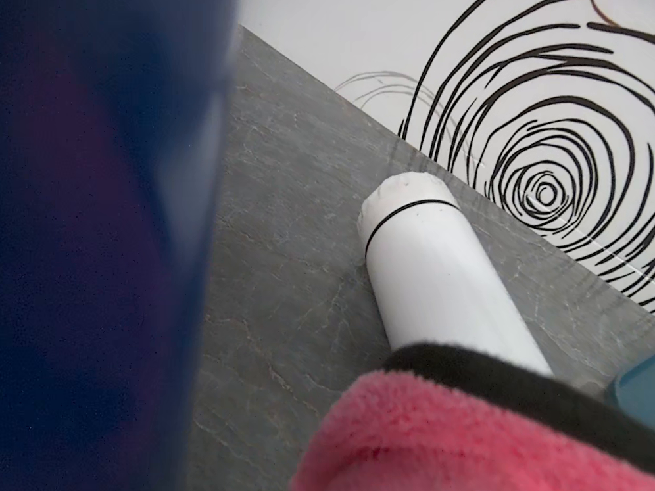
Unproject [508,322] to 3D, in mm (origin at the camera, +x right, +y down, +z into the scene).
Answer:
(87, 35, 203)

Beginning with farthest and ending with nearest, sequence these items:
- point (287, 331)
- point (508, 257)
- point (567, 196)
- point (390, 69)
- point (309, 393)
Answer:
1. point (390, 69)
2. point (567, 196)
3. point (508, 257)
4. point (287, 331)
5. point (309, 393)

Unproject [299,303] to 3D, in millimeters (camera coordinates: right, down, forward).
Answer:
(-15, 32, 250)

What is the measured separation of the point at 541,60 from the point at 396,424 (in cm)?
41.8

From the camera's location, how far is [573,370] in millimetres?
272

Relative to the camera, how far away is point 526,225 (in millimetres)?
435

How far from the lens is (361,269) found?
0.943ft

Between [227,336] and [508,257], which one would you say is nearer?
[227,336]

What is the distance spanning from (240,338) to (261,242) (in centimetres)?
7.3

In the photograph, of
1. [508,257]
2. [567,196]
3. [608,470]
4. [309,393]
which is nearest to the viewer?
[608,470]

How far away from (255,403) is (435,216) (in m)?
0.13

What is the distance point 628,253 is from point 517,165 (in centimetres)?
12.7

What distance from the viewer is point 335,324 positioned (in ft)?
0.81

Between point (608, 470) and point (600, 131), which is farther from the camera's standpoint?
point (600, 131)

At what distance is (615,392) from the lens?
250 mm

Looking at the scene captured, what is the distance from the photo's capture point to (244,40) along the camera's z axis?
518mm

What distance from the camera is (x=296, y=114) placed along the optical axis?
1.390 feet

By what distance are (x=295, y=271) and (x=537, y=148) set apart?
0.922ft

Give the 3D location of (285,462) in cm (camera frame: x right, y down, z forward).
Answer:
(-1.8, 8.7, 18.1)

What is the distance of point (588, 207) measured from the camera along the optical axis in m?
0.40

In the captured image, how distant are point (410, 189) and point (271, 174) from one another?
0.12 m

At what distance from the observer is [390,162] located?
40.8 centimetres

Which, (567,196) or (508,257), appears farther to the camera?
(567,196)
